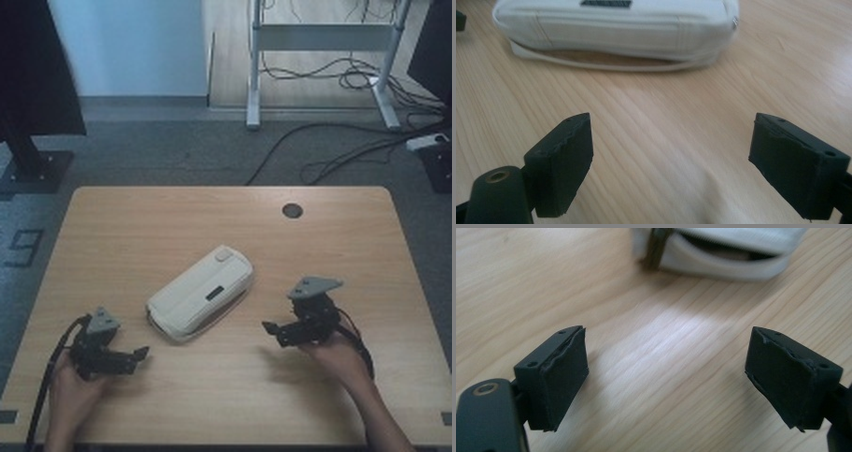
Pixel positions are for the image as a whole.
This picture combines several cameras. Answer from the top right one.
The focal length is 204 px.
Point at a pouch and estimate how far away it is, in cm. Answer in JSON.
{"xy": [616, 28], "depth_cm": 16.3}
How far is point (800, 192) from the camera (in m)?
0.07
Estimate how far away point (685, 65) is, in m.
0.19
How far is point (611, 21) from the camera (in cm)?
16.0
